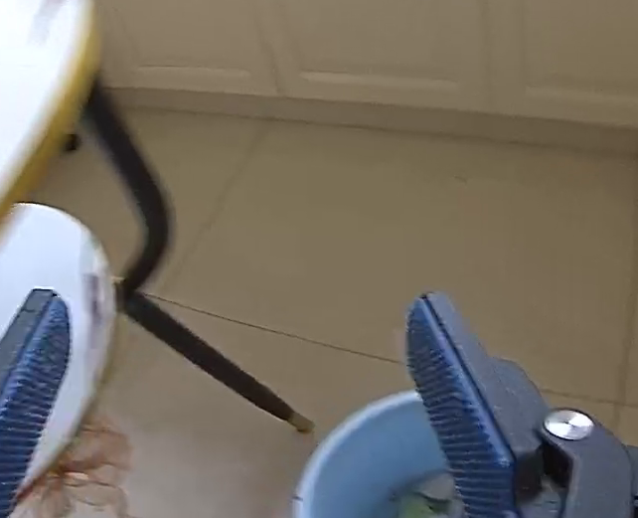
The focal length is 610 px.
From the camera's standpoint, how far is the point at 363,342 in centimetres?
91.9

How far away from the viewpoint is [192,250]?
43.00 inches

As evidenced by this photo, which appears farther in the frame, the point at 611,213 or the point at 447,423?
the point at 611,213

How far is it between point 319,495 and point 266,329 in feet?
1.404

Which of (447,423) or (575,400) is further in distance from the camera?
(575,400)

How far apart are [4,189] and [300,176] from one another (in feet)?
3.093

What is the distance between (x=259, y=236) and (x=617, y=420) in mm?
670

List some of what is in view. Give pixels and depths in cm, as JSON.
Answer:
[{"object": "light blue plastic bin", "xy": [340, 501], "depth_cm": 62.0}]

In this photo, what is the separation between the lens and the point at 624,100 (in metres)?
0.874

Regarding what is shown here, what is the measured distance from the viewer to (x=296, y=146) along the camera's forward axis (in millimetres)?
1190

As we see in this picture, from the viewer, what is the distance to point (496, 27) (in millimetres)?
855

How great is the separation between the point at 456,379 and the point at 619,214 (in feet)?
3.170

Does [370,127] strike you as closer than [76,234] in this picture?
No

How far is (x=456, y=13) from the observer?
0.859 meters

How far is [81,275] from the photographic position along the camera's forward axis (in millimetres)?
489

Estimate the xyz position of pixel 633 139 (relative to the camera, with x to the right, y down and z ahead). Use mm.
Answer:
(546, -178, 942)

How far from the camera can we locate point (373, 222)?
1046 millimetres

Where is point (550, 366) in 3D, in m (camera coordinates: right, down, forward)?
(0.330, 0.162, 0.827)
